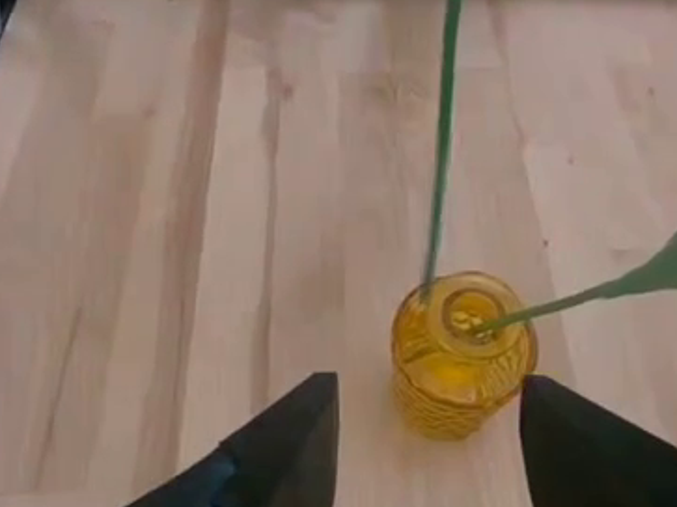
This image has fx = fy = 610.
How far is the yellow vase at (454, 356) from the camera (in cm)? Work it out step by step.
Physical size: about 6.9 cm
Edges: (392, 356), (536, 356)
Size in the image = 536 - 392 = 144 px
Distance = focal length * physical size / size in the image = 610 * 6.9 / 144 = 29.2 cm
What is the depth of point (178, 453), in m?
0.33
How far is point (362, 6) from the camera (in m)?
0.55
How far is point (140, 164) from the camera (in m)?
0.44
